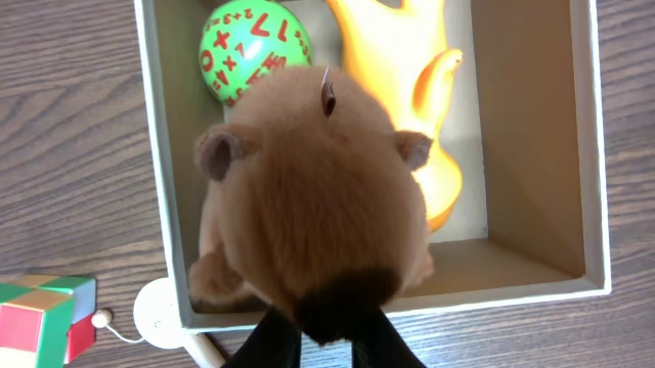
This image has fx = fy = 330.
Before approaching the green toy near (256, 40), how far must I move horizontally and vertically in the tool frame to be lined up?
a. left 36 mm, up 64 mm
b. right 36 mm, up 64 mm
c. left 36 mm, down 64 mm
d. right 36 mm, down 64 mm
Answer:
a
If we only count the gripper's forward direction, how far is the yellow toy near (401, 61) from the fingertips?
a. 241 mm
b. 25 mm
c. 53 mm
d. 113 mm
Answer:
d
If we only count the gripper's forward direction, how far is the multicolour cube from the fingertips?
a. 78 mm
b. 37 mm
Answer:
a
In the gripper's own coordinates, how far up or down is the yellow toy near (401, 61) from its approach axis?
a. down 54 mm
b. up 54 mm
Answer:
b
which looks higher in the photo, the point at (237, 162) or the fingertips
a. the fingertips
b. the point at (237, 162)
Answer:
b
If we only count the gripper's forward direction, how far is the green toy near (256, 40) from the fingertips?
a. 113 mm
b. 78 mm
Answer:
a
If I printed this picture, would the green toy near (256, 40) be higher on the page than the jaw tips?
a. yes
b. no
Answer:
a
